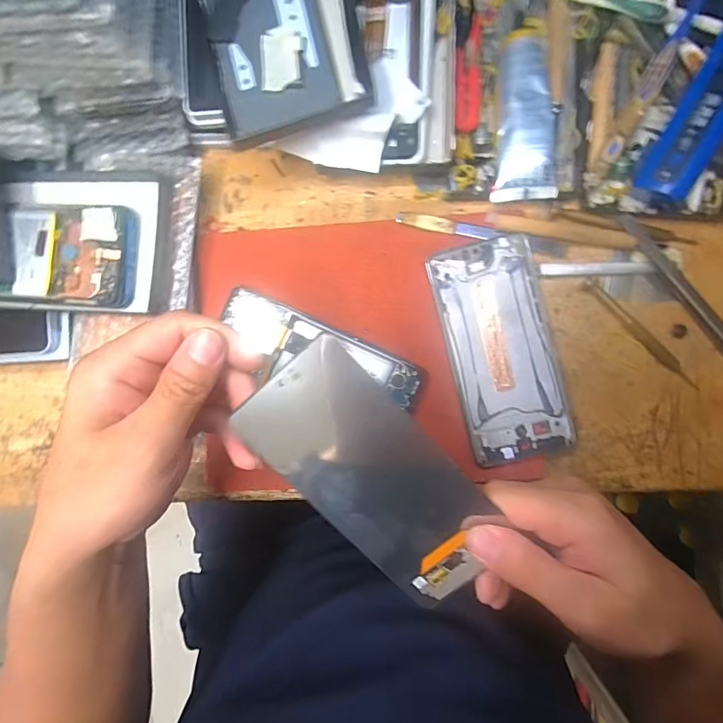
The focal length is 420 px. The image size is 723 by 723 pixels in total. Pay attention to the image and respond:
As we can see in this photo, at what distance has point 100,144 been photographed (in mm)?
321

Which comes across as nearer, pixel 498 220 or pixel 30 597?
pixel 30 597

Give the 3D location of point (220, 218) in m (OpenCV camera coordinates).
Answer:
(-0.114, -0.116, 0.337)

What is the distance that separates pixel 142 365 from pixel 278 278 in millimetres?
152

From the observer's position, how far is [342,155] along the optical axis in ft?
0.98

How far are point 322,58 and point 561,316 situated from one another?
0.801 ft

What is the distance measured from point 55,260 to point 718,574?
73.3 centimetres

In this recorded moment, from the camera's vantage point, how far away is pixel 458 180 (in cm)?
31.4

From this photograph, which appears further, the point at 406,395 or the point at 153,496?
the point at 406,395

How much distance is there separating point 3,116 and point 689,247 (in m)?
0.49

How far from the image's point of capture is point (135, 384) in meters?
0.20

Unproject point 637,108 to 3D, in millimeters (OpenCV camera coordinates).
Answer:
(191, -175, 288)

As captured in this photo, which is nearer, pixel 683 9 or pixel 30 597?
pixel 30 597

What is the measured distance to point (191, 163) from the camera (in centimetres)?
31.0

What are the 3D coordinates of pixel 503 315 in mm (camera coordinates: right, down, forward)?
(105, -34, 308)

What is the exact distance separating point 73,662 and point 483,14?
1.664ft

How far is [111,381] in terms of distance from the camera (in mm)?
190

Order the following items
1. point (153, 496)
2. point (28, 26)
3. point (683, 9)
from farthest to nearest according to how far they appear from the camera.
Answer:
point (683, 9), point (28, 26), point (153, 496)

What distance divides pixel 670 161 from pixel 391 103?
0.624 ft

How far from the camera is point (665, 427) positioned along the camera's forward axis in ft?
1.00

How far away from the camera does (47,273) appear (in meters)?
0.30

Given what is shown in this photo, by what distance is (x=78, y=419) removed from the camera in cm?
18.5

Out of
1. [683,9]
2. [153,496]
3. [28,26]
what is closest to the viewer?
[153,496]
